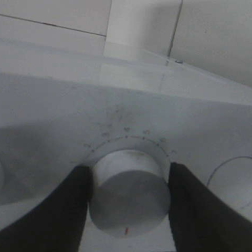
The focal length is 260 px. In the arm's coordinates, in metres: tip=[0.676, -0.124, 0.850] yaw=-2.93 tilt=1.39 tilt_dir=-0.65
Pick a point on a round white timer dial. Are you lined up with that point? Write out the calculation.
Round white timer dial: at (128, 191)
Spot straight below the gripper: (127, 184)
Offset right in the picture ≈ 0.009 m
Offset up in the picture ≈ -0.005 m
Picture right, in the arm's axes = (cos(yaw), sin(yaw)) = (cos(-2.93), sin(-2.93)) = (-0.978, -0.210)
Picture up, in the arm's axes = (-sin(yaw), cos(yaw)) = (0.210, -0.978)
Move = offset right × picture right + offset up × picture up = 0.009 × (-0.978, -0.210) + (-0.005) × (0.210, -0.978) = (-0.010, 0.003) m
Target = tip + move = (0.676, -0.124) + (-0.010, 0.003) = (0.666, -0.121) m
Distance to move = √((-0.010)² + 0.003²) = 0.010 m
Lined up (within 0.02 m)? 0.010 < 0.02, so yes
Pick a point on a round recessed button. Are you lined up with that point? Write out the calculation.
Round recessed button: at (238, 181)
Spot straight below the gripper: (127, 184)
Offset right in the picture ≈ -0.004 m
Offset up in the picture ≈ 0.006 m
Picture right, in the arm's axes = (cos(yaw), sin(yaw)) = (cos(-2.93), sin(-2.93)) = (-0.978, -0.210)
Picture up, in the arm's axes = (-sin(yaw), cos(yaw)) = (0.210, -0.978)
Move = offset right × picture right + offset up × picture up = -0.004 × (-0.978, -0.210) + 0.006 × (0.210, -0.978) = (0.005, -0.005) m
Target = tip + move = (0.676, -0.124) + (0.005, -0.005) = (0.681, -0.129) m
Distance to move = √(0.005² + (-0.005)²) = 0.007 m
Lined up (within 0.02 m)? 0.007 < 0.02, so yes
